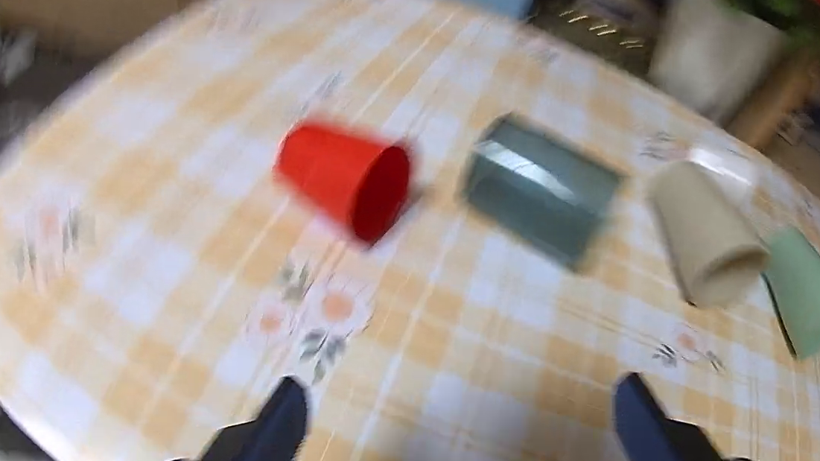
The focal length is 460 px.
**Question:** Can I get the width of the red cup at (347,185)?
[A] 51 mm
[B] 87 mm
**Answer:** A

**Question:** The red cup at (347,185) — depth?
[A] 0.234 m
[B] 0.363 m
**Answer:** A

